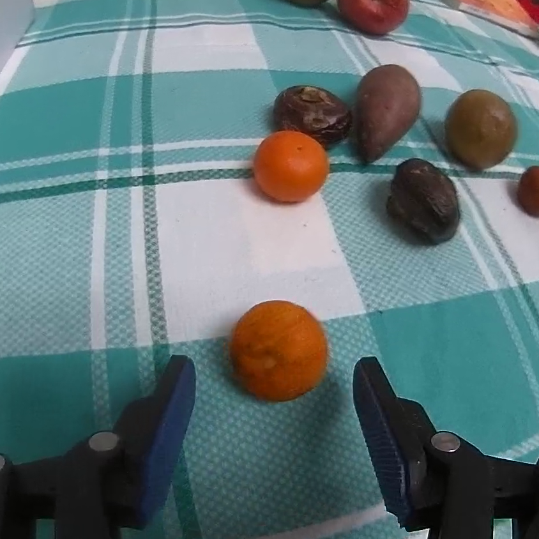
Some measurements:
<question>If you swept your gaze across the photo from one side edge to the other, which edge, right or left, should you start from to reach the dark brown nut-like fruit seen at (423,197) as late as possible?</question>
<answer>left</answer>
<question>Suppose a light puff of air blows the orange seen at (278,344) slightly toward the camera's right. Do the orange seen at (278,344) and the dark brown nut-like fruit seen at (423,197) end up further apart or closer together?</question>
<answer>closer together</answer>
